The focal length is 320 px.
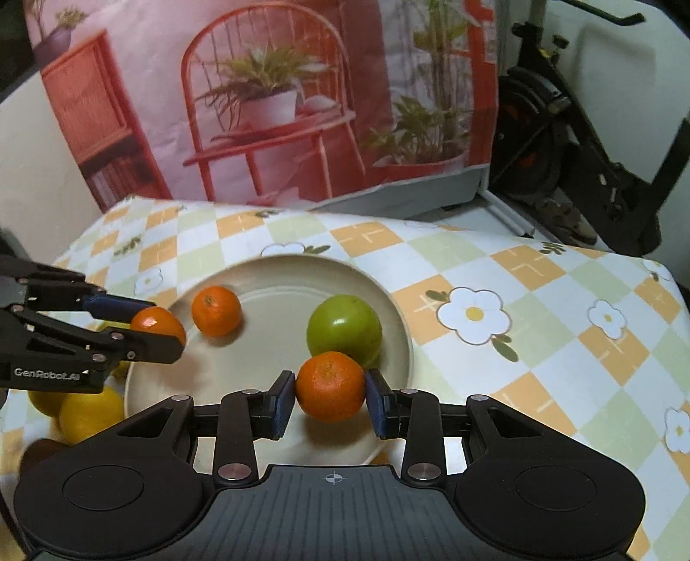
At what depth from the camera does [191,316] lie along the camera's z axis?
0.250 meters

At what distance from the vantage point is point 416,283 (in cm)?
25.6

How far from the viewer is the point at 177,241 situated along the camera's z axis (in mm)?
370

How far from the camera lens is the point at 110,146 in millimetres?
598

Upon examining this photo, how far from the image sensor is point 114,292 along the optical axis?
1.053 ft

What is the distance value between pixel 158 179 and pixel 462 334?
811 mm

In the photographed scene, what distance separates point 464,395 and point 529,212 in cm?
114.2

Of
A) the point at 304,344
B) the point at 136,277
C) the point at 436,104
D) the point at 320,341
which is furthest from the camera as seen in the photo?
the point at 436,104

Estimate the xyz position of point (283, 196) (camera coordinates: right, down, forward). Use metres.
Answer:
(-0.131, -0.298, 0.875)

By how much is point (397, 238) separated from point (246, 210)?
20.4cm

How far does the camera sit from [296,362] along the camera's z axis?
0.217m

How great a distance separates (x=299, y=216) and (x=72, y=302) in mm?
258

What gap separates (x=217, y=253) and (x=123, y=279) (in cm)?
13.3

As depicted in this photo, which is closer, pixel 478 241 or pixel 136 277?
pixel 478 241

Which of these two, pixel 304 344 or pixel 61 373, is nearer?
pixel 61 373

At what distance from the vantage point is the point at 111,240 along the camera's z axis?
42.2cm

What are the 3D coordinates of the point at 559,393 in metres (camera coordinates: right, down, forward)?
(0.150, 0.060, 0.166)

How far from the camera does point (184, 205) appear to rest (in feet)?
1.505

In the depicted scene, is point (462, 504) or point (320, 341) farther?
point (320, 341)

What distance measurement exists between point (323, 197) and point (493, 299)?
2.519 feet

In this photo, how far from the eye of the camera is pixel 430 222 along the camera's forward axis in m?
1.120

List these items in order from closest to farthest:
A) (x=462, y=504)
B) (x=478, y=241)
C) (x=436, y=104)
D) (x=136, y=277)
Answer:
1. (x=462, y=504)
2. (x=478, y=241)
3. (x=136, y=277)
4. (x=436, y=104)

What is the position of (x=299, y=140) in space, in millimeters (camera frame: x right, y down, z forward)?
(-80, -426, 777)
